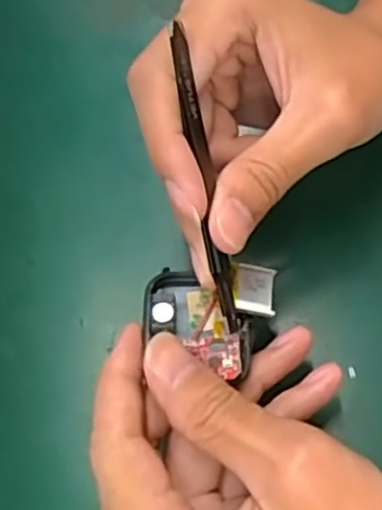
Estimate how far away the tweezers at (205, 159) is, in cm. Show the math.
Opposite edges: (174, 21), (232, 333)
Real size parallel to the image plane ~ 10.7 cm
Apparent size = sqrt((232 - 174)**2 + (333 - 21)**2) = 317 px
Focal length ~ 690 px
Distance = focal length * real size / apparent size = 690 * 10.7 / 317 = 23.3 cm
